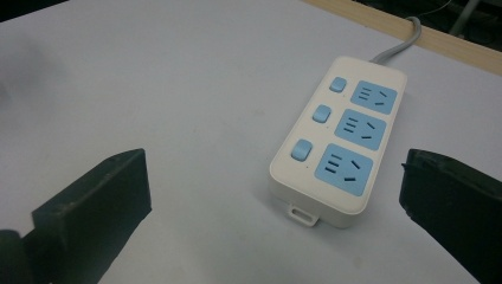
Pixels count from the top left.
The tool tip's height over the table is 9.5 cm.
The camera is 18.9 cm above the table.
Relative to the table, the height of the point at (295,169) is 2.8 cm.
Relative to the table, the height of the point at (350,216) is 2.5 cm.
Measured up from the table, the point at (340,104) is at 2.9 cm.
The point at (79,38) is 0.0 cm above the table.
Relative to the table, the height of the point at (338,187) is 2.9 cm.
